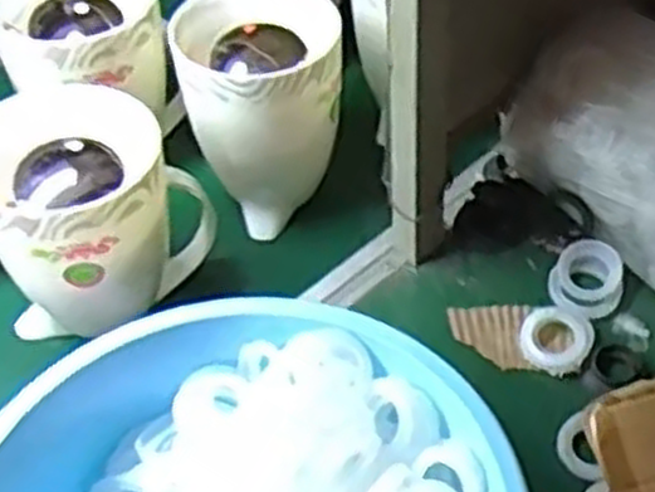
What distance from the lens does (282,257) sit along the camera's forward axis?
1026 mm

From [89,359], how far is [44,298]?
0.144 m

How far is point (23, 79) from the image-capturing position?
90.4cm

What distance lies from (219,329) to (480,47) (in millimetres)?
322

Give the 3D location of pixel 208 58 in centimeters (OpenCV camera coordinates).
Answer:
(-10.8, -17.6, 96.3)

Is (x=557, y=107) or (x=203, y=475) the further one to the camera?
(x=557, y=107)

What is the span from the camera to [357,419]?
706 millimetres

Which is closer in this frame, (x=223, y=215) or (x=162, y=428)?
(x=162, y=428)

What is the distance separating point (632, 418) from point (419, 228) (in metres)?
0.266

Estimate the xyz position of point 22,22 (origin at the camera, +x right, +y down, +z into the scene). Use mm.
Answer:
(-273, -203, 952)

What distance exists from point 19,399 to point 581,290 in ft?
1.619

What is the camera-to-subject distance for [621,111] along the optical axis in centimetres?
86.6

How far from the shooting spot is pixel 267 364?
73.8 cm

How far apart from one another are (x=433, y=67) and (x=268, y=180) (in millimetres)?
225

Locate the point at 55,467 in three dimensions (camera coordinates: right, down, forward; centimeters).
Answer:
(-18.8, 15.6, 73.2)

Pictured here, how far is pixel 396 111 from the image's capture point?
84.4 centimetres

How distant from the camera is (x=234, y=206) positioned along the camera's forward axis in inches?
38.59

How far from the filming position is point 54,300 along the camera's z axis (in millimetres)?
858

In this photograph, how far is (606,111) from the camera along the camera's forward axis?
0.875m

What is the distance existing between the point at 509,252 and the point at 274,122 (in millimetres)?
252
